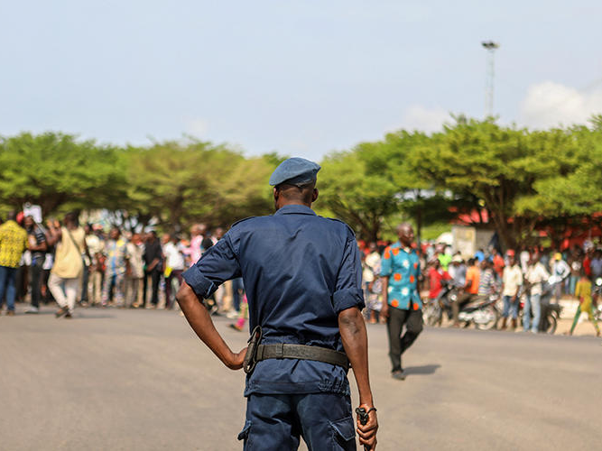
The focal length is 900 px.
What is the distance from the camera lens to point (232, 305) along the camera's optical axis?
19.5 meters

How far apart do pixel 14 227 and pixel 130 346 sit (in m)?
4.33

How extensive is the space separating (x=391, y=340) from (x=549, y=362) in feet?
10.4

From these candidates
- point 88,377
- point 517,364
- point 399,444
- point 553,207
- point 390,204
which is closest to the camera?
point 399,444

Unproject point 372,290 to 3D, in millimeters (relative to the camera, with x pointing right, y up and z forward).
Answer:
(1590, -1459, 20162)

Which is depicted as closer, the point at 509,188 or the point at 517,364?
the point at 517,364

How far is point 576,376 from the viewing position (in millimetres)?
10619

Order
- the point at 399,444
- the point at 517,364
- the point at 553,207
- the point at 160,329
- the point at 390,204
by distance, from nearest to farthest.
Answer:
1. the point at 399,444
2. the point at 517,364
3. the point at 160,329
4. the point at 553,207
5. the point at 390,204

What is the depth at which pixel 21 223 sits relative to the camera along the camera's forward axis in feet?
54.1

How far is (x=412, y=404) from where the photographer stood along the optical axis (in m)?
8.29

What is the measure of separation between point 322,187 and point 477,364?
4549cm

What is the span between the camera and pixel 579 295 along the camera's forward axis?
19.3 meters

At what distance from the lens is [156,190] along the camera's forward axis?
5723cm

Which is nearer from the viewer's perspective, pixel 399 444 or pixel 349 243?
pixel 349 243

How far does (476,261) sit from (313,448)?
19325 millimetres

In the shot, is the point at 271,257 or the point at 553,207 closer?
the point at 271,257

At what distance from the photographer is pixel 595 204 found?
36902 mm

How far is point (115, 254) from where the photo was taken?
20542 millimetres

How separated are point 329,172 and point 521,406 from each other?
48.3 m

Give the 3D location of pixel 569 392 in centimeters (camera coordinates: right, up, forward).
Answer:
(274, -171, 927)

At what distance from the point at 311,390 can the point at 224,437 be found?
3.51 m

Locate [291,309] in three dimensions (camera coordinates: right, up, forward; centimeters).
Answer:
(-3, -31, 330)

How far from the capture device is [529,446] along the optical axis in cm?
656
